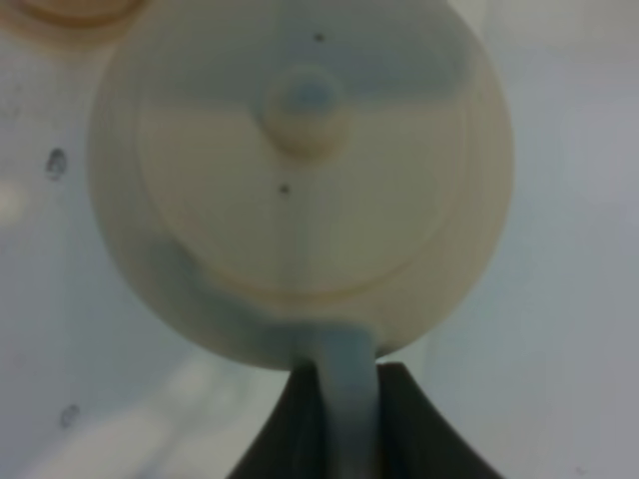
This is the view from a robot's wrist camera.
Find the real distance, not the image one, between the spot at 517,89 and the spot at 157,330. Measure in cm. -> ~23.3 cm
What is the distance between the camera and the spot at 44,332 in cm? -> ~17.5 cm
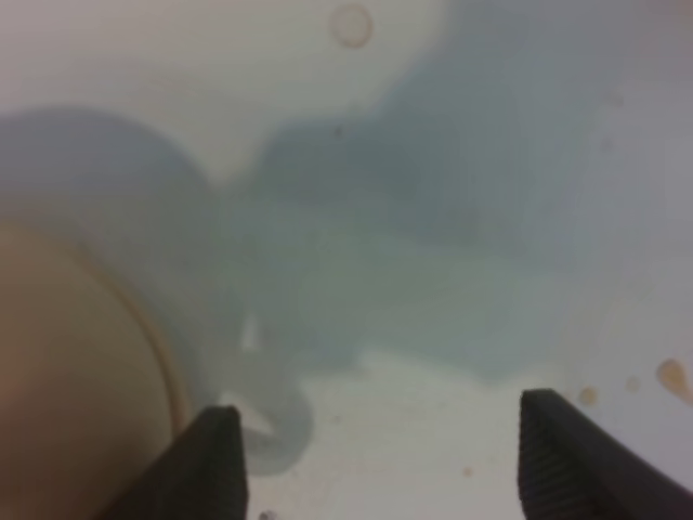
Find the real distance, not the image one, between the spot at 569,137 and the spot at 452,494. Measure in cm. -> ~9.7 cm
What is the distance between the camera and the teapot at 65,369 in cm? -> ~15.3 cm
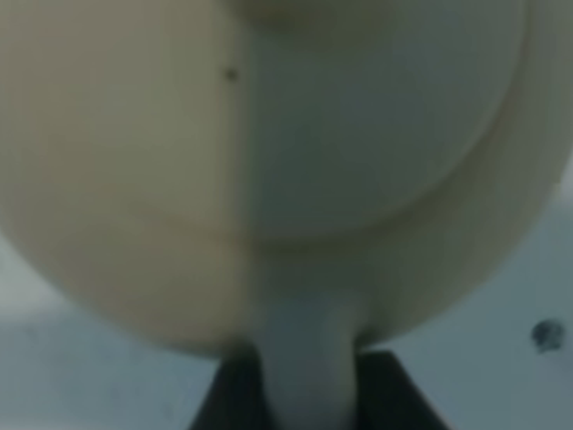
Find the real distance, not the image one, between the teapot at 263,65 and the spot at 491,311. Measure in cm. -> ~9.8 cm
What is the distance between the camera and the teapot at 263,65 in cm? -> ~15.8 cm
